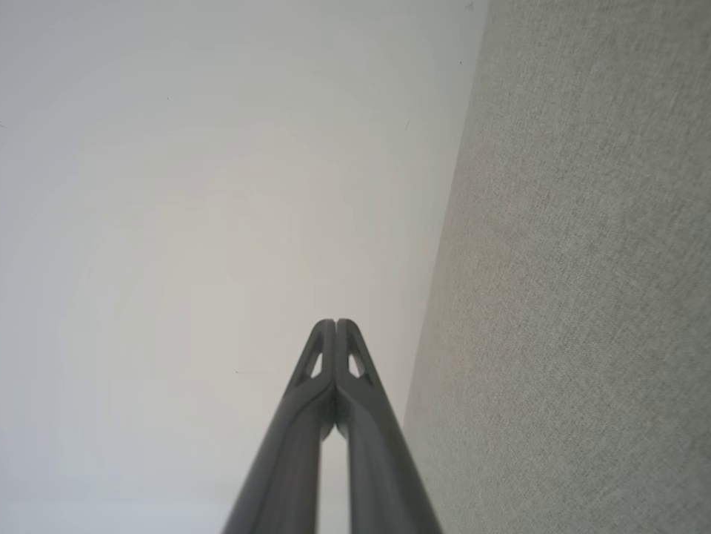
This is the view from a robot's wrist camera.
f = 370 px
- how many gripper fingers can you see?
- there are two gripper fingers.
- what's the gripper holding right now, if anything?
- nothing, it's empty
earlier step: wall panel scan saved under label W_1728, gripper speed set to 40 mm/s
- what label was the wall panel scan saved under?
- the scan was saved under label W_1728.
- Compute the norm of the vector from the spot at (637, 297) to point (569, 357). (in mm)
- 51 mm
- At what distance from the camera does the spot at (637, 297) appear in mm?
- 151 mm
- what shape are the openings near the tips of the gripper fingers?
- narrow and roughly triangular
